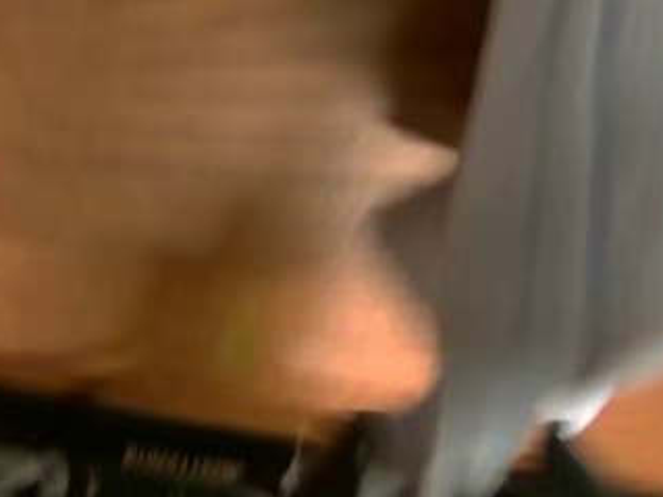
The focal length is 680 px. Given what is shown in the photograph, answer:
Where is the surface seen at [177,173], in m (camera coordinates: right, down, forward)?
(-0.046, -0.024, 0.220)

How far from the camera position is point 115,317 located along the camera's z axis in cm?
26.6

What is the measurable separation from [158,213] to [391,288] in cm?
8.0

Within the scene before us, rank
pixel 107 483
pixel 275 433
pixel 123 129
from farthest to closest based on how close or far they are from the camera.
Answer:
pixel 275 433 → pixel 107 483 → pixel 123 129

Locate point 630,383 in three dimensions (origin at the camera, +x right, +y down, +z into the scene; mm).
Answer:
(116, 53, 250)

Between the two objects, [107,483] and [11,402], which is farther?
[11,402]

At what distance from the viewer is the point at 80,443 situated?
285 mm

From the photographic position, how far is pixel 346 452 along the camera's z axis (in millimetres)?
85

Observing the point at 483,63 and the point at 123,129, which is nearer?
the point at 483,63

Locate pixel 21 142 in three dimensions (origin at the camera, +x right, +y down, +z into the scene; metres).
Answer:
(-0.092, -0.033, 0.222)

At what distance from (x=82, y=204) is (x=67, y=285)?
39mm

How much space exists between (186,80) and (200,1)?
24 millimetres

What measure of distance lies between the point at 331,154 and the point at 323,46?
35 millimetres

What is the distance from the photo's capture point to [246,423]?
29.7 cm

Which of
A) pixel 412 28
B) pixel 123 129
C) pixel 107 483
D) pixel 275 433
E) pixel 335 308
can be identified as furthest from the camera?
pixel 275 433

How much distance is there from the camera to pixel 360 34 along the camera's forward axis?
18.1 cm

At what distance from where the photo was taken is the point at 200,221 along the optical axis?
0.758ft

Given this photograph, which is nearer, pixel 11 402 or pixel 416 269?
pixel 416 269

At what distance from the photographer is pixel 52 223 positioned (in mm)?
241

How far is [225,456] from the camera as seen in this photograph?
28.9cm

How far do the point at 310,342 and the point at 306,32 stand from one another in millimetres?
121

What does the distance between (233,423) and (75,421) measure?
6.0 cm

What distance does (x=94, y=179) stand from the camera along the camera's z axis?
0.23 metres
